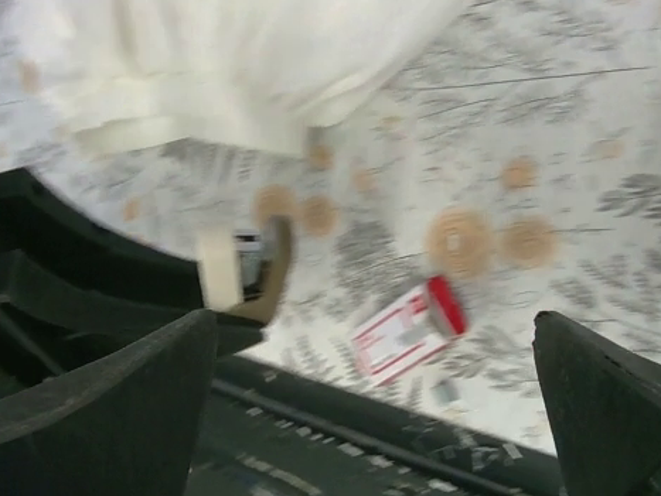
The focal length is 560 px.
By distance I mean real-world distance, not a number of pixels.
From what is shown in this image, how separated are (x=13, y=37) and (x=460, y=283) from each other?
0.574m

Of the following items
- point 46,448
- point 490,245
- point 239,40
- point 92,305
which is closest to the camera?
point 46,448

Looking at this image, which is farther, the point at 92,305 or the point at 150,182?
the point at 150,182

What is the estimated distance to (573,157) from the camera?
0.278m

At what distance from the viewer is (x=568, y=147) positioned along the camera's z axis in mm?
279

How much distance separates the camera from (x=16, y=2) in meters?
0.568

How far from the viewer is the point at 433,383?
33.6cm

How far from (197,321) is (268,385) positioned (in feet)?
1.007

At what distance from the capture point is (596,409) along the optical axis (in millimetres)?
104

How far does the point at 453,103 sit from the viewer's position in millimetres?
317

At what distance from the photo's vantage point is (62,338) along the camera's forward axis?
0.222 metres

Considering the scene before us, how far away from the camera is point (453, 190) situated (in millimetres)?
320

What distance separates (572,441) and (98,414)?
0.313 feet

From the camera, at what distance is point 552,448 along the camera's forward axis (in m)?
0.292

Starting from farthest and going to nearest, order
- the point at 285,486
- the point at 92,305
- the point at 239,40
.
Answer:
the point at 285,486 > the point at 239,40 > the point at 92,305

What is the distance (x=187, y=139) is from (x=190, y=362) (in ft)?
1.178

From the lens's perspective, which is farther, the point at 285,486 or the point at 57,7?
the point at 57,7

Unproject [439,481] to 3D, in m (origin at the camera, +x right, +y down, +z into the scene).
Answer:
(0.069, 0.147, 0.341)

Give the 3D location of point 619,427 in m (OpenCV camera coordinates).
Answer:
(0.051, 0.032, 0.094)

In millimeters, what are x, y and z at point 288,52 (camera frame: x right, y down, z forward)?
(-25, -118, 338)

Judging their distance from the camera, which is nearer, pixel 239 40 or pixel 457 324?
pixel 457 324

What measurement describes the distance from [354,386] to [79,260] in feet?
0.634

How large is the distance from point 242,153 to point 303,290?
0.115 m
